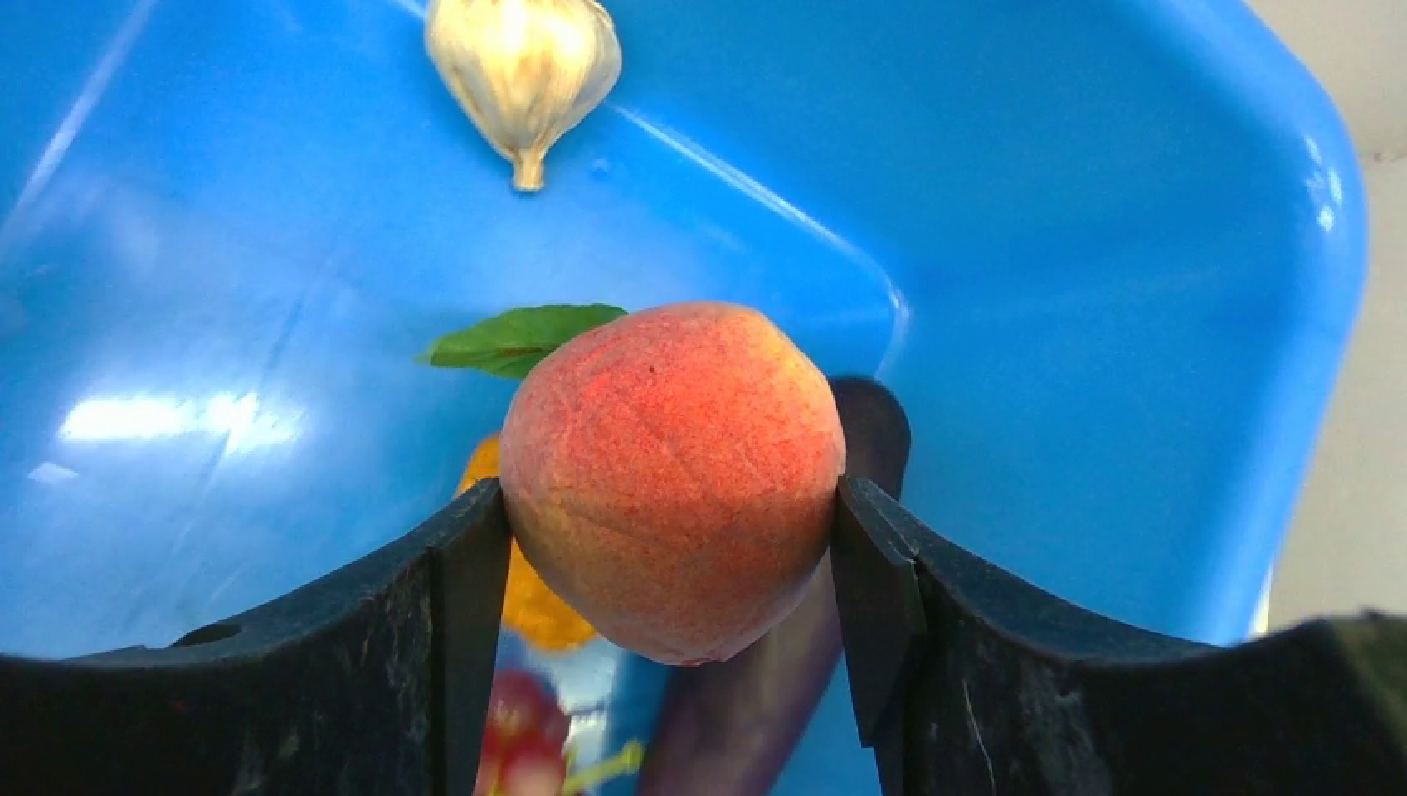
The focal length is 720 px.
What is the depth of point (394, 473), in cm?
20.3
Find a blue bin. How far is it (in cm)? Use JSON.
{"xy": [1022, 191], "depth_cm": 19.7}
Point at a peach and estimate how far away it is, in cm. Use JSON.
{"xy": [671, 443], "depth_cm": 12.0}
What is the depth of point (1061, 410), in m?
0.198
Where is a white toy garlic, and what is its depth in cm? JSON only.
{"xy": [525, 53], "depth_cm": 17.1}
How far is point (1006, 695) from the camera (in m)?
0.063
